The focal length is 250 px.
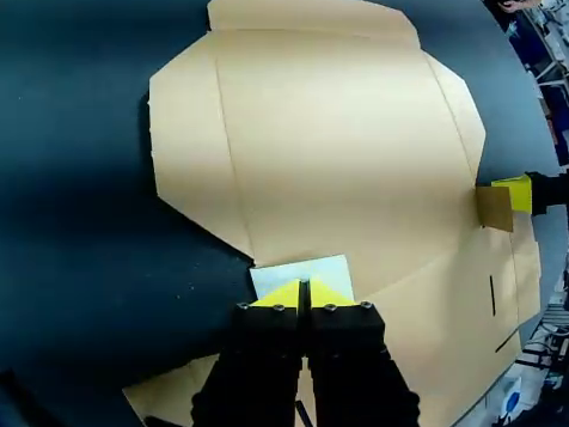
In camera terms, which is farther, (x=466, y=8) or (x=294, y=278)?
(x=466, y=8)

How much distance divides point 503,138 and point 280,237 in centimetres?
28.5

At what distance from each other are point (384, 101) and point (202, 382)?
0.659 ft

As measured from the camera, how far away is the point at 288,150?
0.13 m

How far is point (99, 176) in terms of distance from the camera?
0.10 metres

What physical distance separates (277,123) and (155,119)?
0.06 metres

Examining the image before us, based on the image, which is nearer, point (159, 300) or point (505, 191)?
point (159, 300)

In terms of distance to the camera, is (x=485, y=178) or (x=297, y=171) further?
(x=485, y=178)

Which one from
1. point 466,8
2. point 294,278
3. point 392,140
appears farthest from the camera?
point 466,8

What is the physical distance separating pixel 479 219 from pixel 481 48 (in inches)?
11.22

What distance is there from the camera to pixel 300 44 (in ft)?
0.45

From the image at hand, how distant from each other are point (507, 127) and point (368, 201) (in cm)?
26.1

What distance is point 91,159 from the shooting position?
10.0cm

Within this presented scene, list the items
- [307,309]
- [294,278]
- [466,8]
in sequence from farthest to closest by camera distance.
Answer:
[466,8] > [294,278] > [307,309]

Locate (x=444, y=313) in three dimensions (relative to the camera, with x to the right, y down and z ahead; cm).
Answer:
(11.3, 7.7, 14.7)

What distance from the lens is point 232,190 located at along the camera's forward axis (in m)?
0.12

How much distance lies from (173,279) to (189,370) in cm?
4.8

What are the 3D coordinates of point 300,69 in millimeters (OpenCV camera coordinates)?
(8, -85, 133)

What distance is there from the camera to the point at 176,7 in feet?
0.38

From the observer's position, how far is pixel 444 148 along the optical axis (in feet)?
0.53

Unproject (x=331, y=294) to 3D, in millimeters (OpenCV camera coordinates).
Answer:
(18, 33, 97)

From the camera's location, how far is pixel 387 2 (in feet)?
0.57

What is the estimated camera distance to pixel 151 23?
0.11 meters
